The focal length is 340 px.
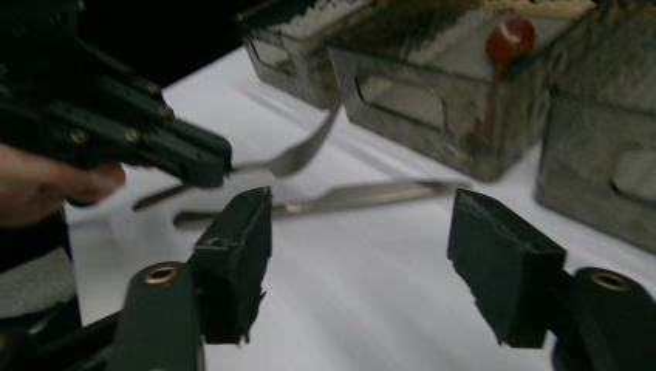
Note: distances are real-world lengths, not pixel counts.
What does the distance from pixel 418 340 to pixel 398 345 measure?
0.01m

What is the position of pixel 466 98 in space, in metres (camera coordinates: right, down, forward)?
(0.077, -0.048, 0.186)

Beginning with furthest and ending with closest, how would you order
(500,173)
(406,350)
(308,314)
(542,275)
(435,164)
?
1. (435,164)
2. (500,173)
3. (308,314)
4. (406,350)
5. (542,275)

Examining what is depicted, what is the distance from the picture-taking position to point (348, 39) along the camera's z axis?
11.58 inches

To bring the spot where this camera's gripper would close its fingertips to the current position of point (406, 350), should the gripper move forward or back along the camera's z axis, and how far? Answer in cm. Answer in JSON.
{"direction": "forward", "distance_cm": 5.2}

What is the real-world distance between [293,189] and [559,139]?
180 millimetres

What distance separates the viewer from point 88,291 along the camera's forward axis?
10.18 inches

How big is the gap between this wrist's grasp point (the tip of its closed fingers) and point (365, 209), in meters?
0.12

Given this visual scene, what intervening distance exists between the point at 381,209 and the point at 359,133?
92 millimetres

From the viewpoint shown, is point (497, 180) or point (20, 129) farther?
point (497, 180)

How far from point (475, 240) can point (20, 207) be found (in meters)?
0.24

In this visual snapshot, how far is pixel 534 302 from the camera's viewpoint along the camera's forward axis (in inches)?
2.62

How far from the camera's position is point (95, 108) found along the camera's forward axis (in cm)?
19.8

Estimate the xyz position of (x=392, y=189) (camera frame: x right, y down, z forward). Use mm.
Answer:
(45, 3, 233)

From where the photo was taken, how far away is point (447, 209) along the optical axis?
0.704ft

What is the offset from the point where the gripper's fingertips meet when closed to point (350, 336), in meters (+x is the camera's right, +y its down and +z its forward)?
(0.003, 0.073, 0.065)

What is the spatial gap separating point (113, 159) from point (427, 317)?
7.20 inches

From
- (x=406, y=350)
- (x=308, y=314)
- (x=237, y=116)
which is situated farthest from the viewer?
(x=237, y=116)

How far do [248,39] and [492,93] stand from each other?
296mm

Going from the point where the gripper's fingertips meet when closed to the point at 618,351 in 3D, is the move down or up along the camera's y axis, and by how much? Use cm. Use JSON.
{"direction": "down", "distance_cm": 1.7}

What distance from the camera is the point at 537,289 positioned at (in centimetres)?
6.6

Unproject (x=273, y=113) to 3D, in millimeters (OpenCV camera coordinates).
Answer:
(-60, -79, 369)

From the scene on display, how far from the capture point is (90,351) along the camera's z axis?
64 mm

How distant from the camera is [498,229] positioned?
73 mm

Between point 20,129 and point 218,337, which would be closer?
point 218,337

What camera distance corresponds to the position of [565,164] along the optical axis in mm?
171

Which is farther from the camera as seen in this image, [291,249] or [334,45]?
[334,45]
